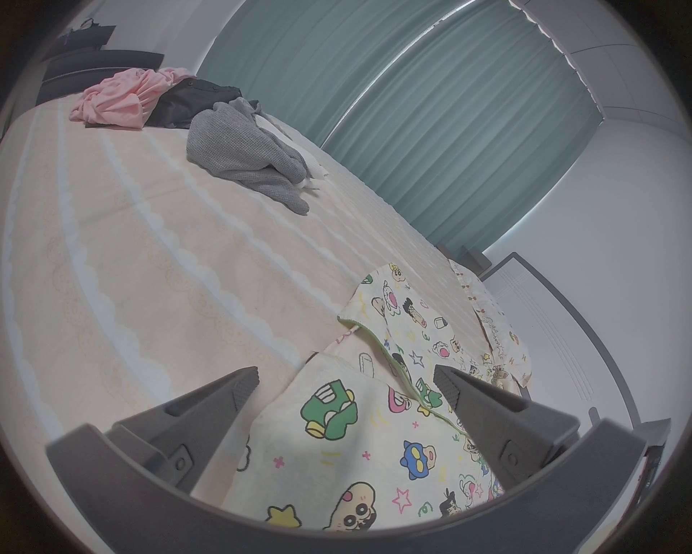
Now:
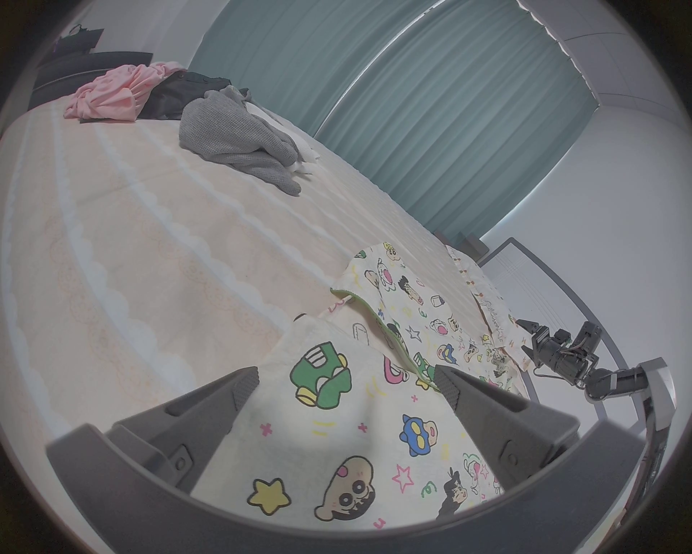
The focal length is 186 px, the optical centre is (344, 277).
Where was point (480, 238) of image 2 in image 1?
[483, 252]
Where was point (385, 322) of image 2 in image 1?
[390, 353]
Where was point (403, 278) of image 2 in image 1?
[408, 300]
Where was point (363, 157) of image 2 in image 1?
[369, 168]
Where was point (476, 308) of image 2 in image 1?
[478, 325]
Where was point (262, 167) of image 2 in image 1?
[271, 185]
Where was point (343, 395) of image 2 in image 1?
[349, 426]
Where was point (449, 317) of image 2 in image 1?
[451, 339]
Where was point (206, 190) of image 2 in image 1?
[214, 210]
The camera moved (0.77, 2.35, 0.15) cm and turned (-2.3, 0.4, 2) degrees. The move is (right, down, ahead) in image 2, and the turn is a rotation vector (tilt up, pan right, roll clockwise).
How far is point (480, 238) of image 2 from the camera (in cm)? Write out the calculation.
Match in image 1: (483, 252)
Lens distortion: too large to triangulate
Depth by eye ≈ 143.9 cm
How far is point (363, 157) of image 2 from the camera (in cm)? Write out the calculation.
Match in image 1: (369, 168)
Lens distortion: too large to triangulate
Depth by eye ≈ 125.9 cm
